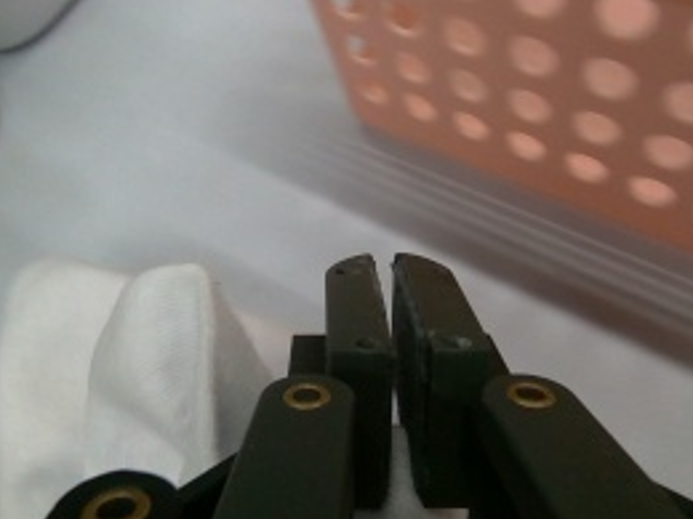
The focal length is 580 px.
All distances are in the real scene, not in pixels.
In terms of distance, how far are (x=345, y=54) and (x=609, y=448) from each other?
0.120 metres

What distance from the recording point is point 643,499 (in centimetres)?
5.5

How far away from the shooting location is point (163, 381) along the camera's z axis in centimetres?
10.7

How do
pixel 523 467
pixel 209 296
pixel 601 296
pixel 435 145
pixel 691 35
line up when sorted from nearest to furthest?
1. pixel 523 467
2. pixel 691 35
3. pixel 209 296
4. pixel 601 296
5. pixel 435 145

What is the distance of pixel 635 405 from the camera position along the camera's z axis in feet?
0.438

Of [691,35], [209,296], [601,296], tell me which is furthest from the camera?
[601,296]

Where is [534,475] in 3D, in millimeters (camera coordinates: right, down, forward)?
(19, 22, 59)

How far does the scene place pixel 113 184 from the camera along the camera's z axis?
0.646 ft

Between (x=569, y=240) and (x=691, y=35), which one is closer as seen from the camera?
(x=691, y=35)

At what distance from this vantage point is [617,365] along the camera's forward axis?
138 millimetres

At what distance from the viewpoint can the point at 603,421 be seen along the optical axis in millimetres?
133

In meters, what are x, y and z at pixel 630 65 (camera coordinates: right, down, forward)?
(0.050, -0.035, 0.104)

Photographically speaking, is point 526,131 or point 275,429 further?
point 526,131

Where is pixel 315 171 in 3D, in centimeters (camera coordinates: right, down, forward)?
(-1.0, -2.7, 18.1)

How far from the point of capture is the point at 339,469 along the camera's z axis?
0.192 ft

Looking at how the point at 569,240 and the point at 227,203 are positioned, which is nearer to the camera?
the point at 569,240

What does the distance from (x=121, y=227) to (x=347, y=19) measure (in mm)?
101

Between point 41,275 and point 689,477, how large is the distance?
0.506 feet

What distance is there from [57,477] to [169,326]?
0.035m

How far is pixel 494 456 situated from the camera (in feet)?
0.222

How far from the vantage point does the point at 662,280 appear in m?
0.145

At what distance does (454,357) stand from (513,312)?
3.07 inches

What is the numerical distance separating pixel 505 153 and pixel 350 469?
109 millimetres
